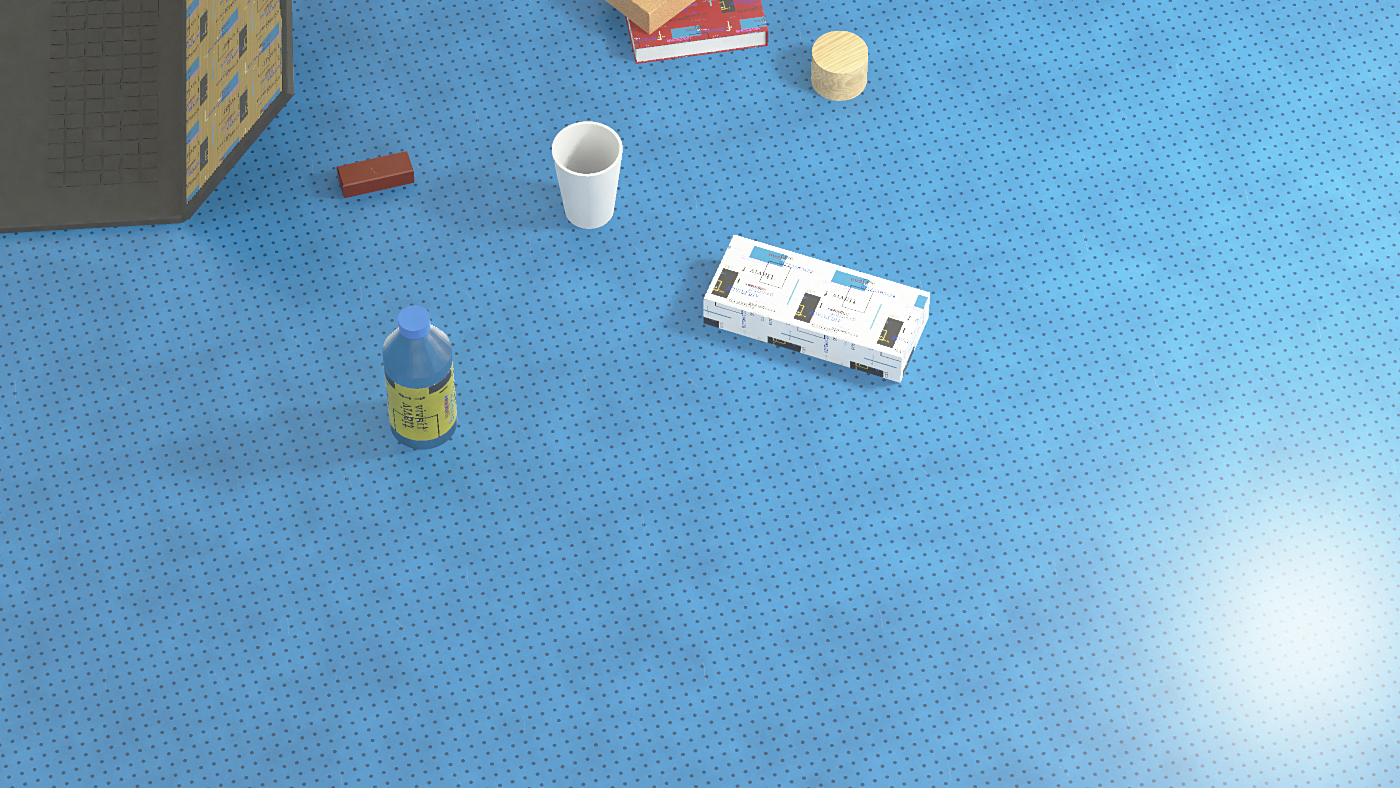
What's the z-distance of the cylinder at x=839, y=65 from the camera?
~423 cm
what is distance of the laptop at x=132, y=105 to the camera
~424 cm
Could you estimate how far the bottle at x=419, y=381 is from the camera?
~391 cm
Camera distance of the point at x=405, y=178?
~418 cm
